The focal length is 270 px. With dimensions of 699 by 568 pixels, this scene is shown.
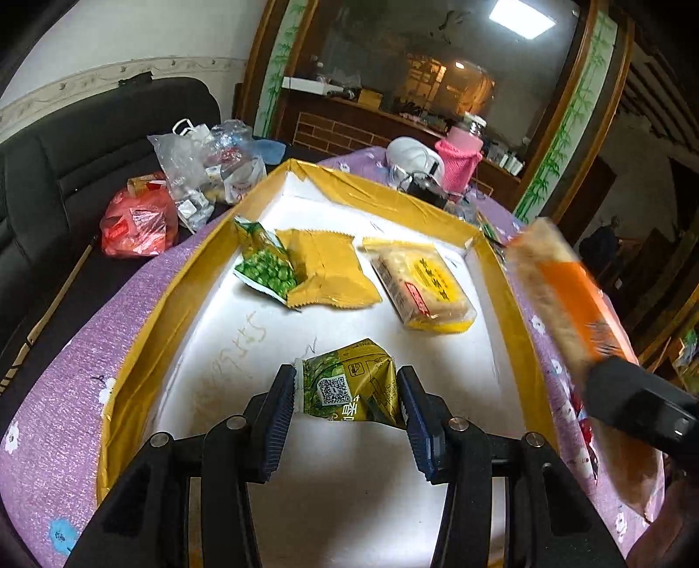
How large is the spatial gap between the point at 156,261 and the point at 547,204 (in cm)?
158.7

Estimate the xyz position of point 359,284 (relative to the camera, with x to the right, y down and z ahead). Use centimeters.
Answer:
(0.9, -1.1, 17.3)

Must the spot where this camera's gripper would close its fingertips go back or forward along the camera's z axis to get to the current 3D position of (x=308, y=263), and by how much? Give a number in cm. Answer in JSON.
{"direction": "forward", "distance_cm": 3.2}

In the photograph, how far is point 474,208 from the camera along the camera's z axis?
0.374 meters

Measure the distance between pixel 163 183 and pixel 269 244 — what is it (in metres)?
0.724

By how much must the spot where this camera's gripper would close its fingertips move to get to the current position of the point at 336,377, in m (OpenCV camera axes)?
(-0.003, -0.004, -0.027)

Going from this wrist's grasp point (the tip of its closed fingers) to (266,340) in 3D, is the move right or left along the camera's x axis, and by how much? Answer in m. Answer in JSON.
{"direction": "left", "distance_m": 0.047}

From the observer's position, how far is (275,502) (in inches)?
3.74

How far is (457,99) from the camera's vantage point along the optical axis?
37.27 inches

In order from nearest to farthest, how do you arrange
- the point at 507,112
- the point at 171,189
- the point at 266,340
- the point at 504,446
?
the point at 504,446
the point at 266,340
the point at 171,189
the point at 507,112

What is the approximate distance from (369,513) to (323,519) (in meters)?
0.024

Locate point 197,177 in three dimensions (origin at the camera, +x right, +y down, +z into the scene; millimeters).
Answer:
(-481, -405, 710)

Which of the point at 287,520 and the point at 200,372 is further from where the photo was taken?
the point at 200,372

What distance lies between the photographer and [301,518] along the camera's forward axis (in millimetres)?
93

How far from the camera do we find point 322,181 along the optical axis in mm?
258

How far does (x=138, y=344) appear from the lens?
0.088 meters

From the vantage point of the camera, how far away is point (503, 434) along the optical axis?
15.2 cm

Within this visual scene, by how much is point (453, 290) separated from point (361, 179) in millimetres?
145

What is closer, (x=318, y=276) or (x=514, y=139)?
(x=318, y=276)

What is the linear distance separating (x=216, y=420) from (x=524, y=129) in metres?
1.526

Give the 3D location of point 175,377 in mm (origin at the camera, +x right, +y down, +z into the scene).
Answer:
(-90, 40, 118)

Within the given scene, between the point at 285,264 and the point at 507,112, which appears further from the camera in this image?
the point at 507,112

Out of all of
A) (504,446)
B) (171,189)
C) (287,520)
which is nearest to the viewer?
(504,446)

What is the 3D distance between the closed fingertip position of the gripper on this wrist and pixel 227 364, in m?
0.065

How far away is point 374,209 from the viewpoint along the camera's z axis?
0.903 feet

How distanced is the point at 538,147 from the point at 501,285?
3.846 ft

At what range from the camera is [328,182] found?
0.258 meters
